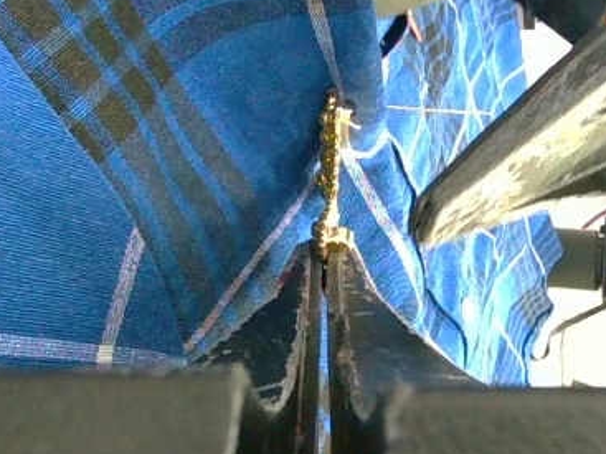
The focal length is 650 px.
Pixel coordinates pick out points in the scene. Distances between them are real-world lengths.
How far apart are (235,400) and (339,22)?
102mm

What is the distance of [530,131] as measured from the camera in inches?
4.09

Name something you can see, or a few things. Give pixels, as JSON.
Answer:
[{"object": "small gold brooch", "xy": [332, 172]}]

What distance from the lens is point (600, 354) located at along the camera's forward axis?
112.9 centimetres

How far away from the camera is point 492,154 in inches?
4.18

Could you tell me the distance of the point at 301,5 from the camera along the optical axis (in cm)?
12.0

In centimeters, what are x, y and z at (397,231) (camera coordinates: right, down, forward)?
(3.7, 0.2, 25.5)

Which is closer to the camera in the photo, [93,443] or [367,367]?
[93,443]

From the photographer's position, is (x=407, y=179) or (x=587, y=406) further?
(x=407, y=179)

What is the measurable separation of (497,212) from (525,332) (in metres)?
0.480

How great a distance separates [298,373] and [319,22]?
0.238 feet

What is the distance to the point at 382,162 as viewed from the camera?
0.777 feet

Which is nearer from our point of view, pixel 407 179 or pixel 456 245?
pixel 407 179

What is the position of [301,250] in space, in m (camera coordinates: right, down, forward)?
(0.000, 0.005, 0.140)

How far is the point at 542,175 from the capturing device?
0.382ft

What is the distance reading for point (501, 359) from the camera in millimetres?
482

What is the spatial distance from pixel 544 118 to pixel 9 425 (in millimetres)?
92

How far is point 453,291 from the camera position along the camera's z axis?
1.118 feet
